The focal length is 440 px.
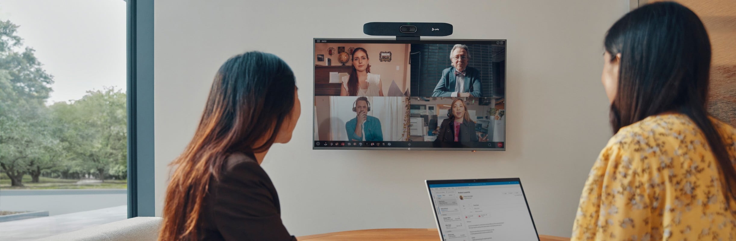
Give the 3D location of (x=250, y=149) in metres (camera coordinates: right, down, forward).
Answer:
(-0.30, 0.07, 1.11)

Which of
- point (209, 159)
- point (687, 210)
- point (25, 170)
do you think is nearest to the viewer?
point (687, 210)

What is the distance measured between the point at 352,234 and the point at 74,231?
1.07 meters

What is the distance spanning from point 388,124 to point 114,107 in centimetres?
167

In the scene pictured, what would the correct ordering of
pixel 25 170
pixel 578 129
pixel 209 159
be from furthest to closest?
pixel 578 129
pixel 25 170
pixel 209 159

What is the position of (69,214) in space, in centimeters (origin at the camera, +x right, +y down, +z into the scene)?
(-163, 52, 240)

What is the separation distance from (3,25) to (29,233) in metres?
1.02

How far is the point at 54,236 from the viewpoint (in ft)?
4.96

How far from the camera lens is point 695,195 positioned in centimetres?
79

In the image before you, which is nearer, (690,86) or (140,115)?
(690,86)

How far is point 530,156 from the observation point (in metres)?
2.71

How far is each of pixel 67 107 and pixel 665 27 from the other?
272 centimetres

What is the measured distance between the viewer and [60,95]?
93.7 inches

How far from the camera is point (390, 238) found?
6.24 feet

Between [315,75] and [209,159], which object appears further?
[315,75]

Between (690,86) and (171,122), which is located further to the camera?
(171,122)

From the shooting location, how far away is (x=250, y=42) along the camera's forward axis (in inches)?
107

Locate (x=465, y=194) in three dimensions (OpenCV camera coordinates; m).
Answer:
(0.34, 0.26, 1.53)

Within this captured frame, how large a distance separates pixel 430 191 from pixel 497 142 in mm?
1211

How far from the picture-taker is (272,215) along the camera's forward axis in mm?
1064

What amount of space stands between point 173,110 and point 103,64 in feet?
1.52

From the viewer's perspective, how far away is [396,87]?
2.55 m

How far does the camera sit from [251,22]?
274cm
